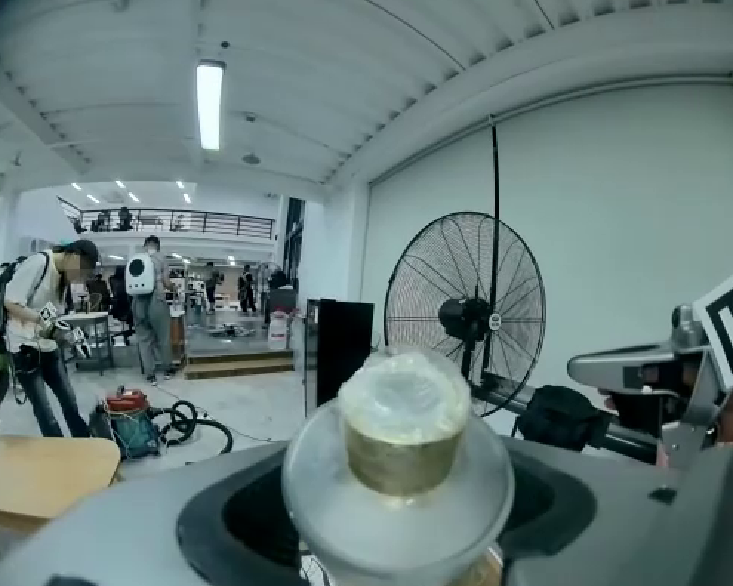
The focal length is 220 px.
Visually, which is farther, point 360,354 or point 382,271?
point 382,271

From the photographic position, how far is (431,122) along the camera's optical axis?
1.68 meters

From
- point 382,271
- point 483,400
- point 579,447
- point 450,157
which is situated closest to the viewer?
point 579,447

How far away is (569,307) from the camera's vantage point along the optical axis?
0.98m

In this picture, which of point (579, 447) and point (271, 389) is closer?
point (579, 447)

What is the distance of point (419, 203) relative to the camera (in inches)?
83.79

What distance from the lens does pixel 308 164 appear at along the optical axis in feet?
10.18

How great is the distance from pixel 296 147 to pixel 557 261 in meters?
3.08

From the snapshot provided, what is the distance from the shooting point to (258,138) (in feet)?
8.02

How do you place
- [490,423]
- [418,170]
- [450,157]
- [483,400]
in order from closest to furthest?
[490,423] → [483,400] → [450,157] → [418,170]

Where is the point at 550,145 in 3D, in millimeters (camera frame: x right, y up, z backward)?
(1153, 1031, -1080)

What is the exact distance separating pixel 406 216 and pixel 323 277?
1796 mm

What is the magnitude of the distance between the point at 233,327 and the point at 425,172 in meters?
3.92

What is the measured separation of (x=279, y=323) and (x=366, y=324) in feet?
7.46

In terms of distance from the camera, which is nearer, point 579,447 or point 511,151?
point 579,447

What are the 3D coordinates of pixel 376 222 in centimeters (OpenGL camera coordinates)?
(11.8, 87.3, -275.0)

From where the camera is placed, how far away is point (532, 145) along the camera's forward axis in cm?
118.6

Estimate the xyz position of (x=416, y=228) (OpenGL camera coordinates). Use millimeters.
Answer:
(480, 639, -2141)

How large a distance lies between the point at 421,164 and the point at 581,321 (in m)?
2.01

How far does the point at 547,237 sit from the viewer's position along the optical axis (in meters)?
1.12

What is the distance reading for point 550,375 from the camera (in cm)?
102.6

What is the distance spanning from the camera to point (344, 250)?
300.9 cm

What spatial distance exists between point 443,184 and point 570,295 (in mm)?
1404
